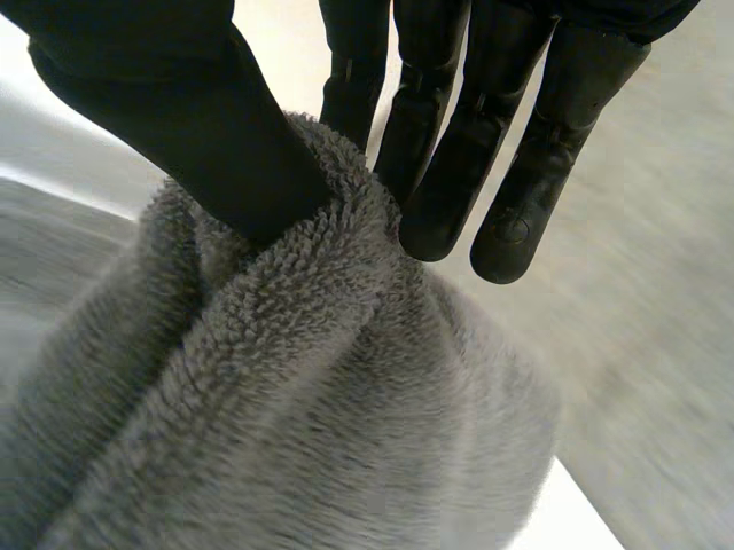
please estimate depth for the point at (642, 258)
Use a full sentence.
Measured from the camera, the point at (642, 258) is 54.1 cm away.

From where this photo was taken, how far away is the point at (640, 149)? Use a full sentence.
The point at (640, 149) lies at roughly 57.3 cm from the camera.

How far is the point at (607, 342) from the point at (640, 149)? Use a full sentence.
The direct distance between the point at (607, 342) and the point at (640, 149) works out to 25.0 cm.

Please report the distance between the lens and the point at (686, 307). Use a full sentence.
Relative to the camera, the point at (686, 307) sits at a depth of 50.2 cm.

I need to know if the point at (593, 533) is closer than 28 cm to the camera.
No.

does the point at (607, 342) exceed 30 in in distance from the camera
No.

